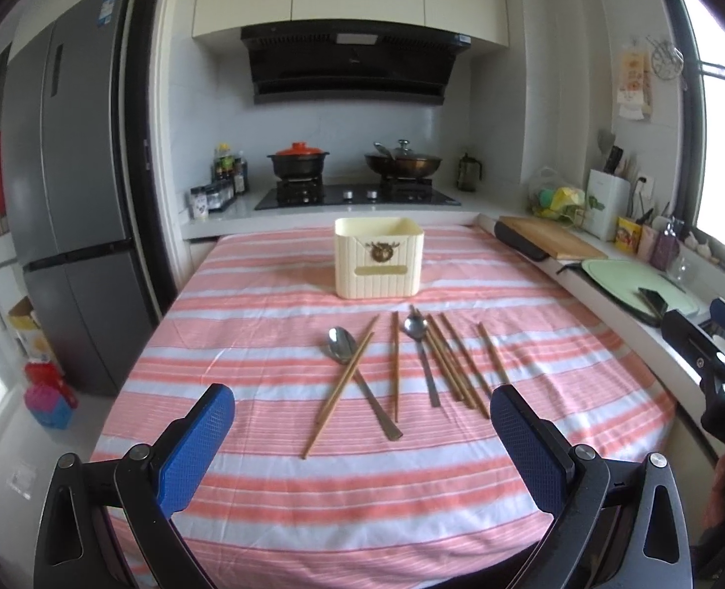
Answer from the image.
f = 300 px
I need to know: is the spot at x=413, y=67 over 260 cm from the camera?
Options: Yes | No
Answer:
No
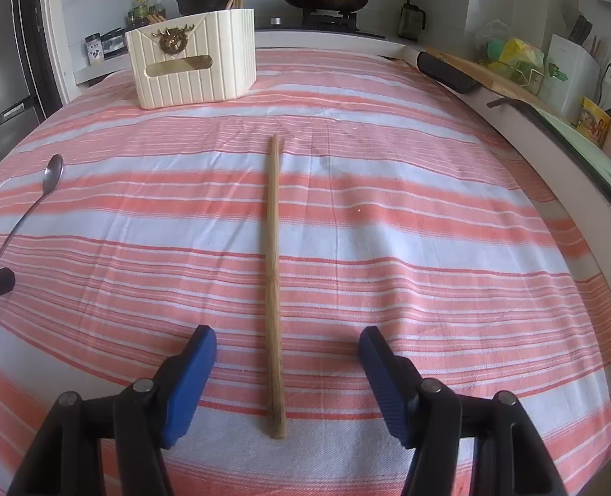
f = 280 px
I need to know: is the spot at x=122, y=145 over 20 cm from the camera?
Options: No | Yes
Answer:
Yes
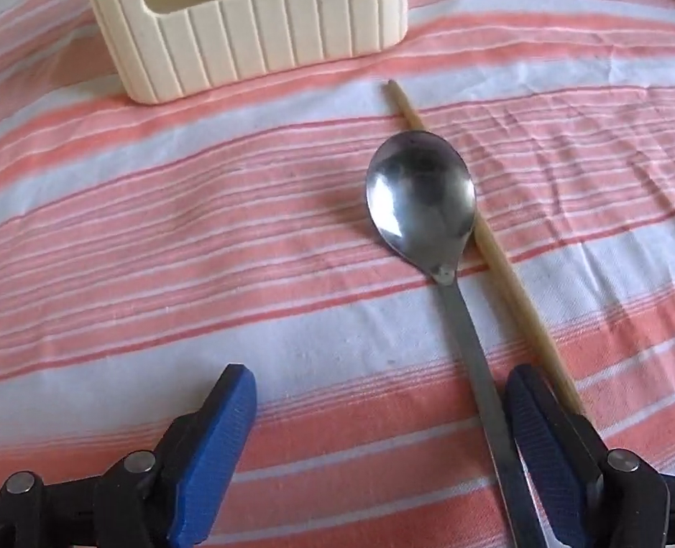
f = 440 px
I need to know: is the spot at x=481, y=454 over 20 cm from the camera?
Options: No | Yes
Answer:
No
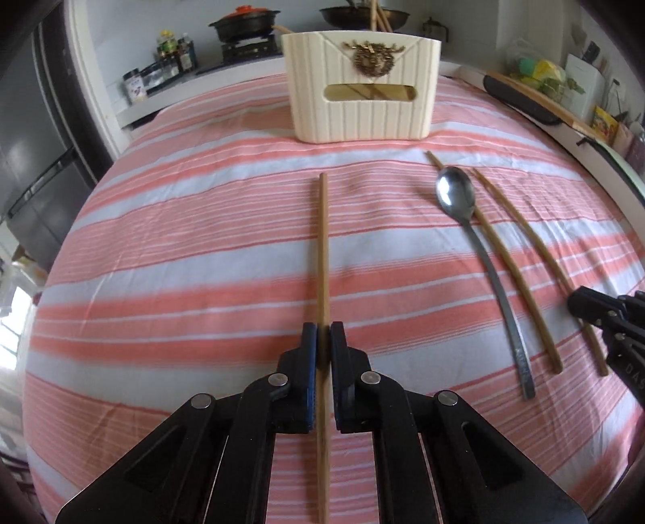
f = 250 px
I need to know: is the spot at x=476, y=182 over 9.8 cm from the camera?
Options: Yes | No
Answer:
Yes
